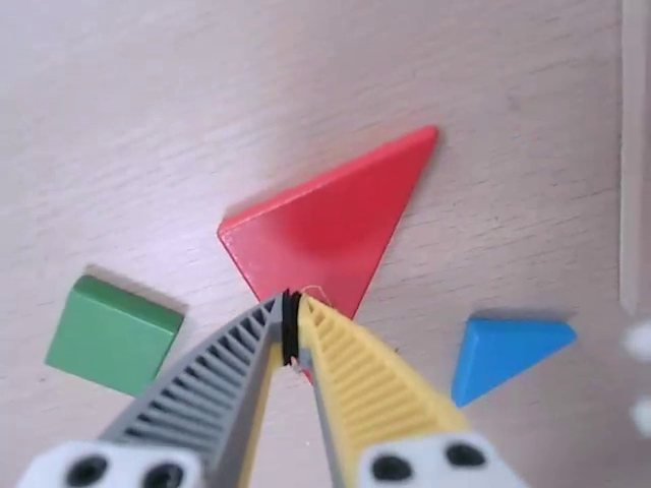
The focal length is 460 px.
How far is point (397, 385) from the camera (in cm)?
9.3
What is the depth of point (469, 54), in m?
0.118
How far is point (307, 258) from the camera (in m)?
0.140
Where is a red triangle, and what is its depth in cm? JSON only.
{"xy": [327, 220], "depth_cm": 13.4}
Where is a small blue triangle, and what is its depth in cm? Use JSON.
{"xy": [504, 345], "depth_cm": 15.2}
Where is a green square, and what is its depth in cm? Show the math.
Pixel: (111, 330)
Edges: (61, 317), (163, 360)
Apparent size = √((163 - 61)² + (360 - 317)²) = 111 px
True size ≈ 3.4 cm
Depth = focal length · true size / apparent size = 460 · 3.4 / 111 = 14.1 cm
